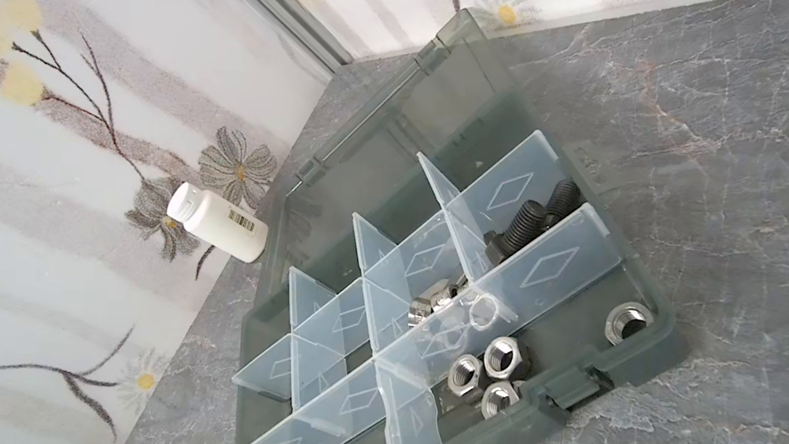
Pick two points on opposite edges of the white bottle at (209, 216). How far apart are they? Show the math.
Actual size ≈ 11.2 cm
Edge pixels: (171, 197), (264, 245)
Size in pixels = √((264 − 171)² + (245 − 197)²) = 105 px
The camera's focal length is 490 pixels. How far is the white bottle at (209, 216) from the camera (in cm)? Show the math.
Depth = focal length × actual size / size in pixels = 490 × 11.2 / 105 = 52.3 cm
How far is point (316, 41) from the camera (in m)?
0.694
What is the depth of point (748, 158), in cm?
26.0
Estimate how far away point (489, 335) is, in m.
0.297
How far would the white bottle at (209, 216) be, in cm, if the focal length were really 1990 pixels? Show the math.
Depth = focal length × actual size / size in pixels = 1990 × 11.2 / 105 = 212.3 cm
